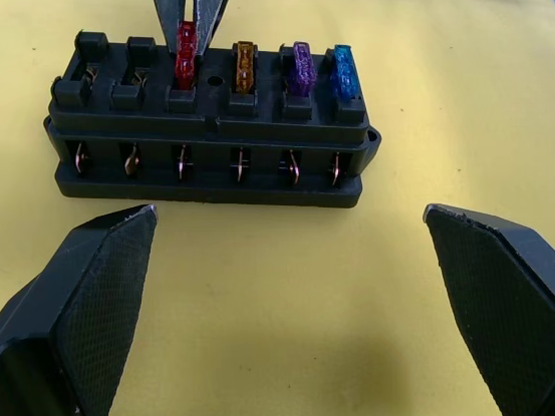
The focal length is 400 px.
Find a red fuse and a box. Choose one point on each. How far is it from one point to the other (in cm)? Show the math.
Red fuse: at (185, 56), depth: about 11.1 cm
Box: at (211, 137), depth: about 11.4 cm
Difference across the image: about 2.4 cm
Depth difference = 11.4 - 11.1 = 0.3 cm
Distance = sqrt(difference across the image^2 + depth difference^2) = sqrt(2.4^2 + 0.3^2) = 2.4 cm
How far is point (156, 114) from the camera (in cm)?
11.0
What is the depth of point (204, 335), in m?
0.099
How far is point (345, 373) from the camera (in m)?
0.096
